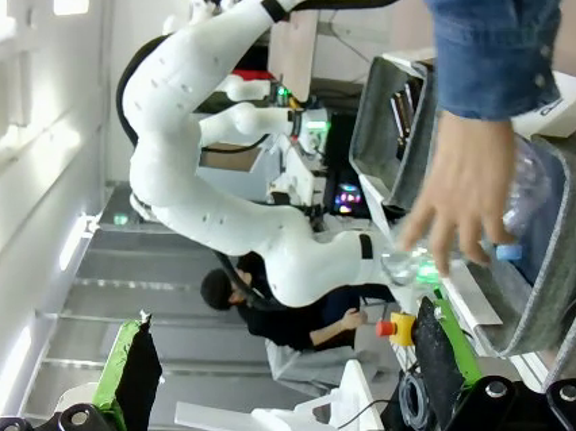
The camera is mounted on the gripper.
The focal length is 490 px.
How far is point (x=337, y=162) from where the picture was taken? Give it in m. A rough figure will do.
2.07 metres.

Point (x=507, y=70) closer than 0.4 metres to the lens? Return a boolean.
True

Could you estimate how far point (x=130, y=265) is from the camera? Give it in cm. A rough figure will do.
485 centimetres.

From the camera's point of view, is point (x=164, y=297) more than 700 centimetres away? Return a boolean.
False

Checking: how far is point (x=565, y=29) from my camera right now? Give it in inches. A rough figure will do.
19 inches.

